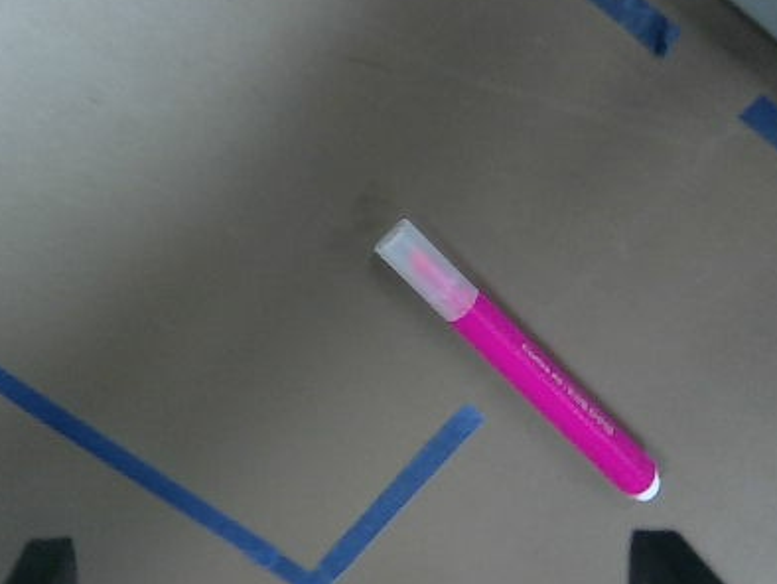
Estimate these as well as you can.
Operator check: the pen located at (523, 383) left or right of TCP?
Right
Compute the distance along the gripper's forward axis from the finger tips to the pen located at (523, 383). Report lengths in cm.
15.7 centimetres
